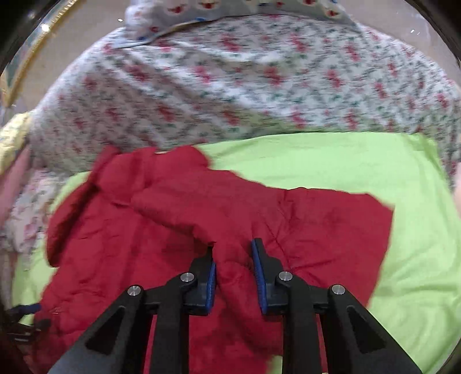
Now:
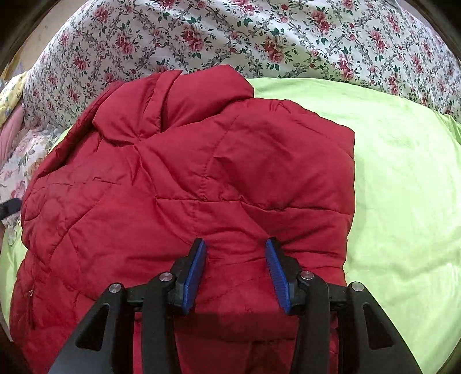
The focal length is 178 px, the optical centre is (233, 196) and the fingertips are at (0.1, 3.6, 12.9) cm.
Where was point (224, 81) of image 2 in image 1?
[186, 160]
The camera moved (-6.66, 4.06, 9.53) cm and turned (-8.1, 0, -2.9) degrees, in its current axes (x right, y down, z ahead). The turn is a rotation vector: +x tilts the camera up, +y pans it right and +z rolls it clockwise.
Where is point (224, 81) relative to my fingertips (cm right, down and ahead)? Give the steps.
Match in image 1: (186, 160)
Lens distortion: too large to triangulate
Depth by eye ≈ 19.2 cm
Right of the camera ≈ -1.2 cm
Down from the camera ≈ -14.6 cm
From the fingertips = (right, down, depth) − fingertips = (-1.2, -14.6, 19.2) − (0.1, 3.6, 12.9) = (-1.3, -18.2, 6.3) cm
Between the fingers? no
